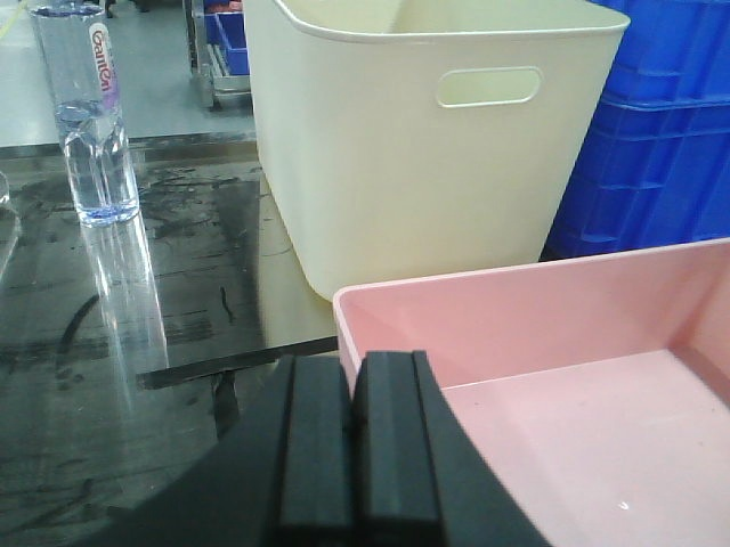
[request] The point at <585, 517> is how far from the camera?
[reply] 33.1 cm.
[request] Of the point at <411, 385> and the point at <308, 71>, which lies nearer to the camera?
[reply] The point at <411, 385>.
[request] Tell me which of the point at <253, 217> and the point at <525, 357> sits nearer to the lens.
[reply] The point at <525, 357>.
